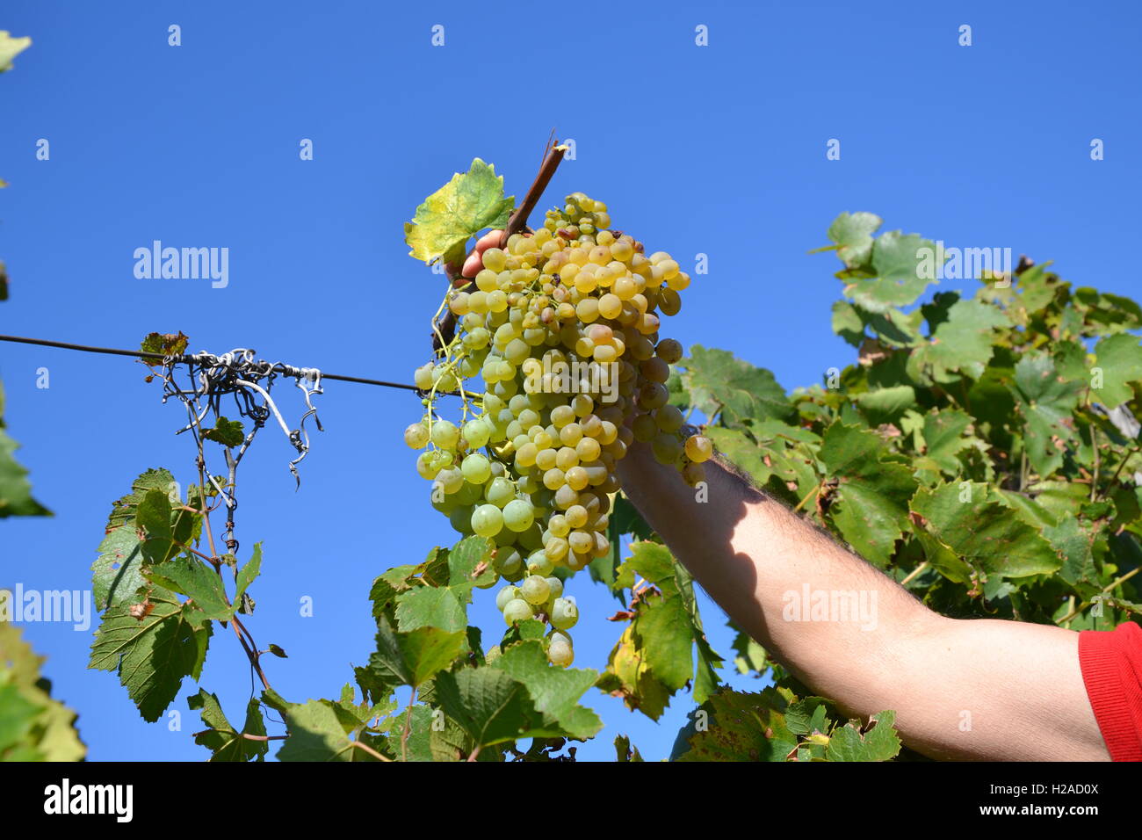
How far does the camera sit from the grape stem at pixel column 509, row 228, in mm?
It's roughly 841 mm from the lens.

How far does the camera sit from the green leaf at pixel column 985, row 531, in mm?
It's roughly 1117 mm from the lens.

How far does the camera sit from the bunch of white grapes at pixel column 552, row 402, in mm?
It's roughly 778 mm from the lens.

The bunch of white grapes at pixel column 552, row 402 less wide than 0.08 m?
no

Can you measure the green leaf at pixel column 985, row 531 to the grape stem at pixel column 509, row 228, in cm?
~51.4 cm

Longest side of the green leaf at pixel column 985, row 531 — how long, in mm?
Maybe 131 mm.

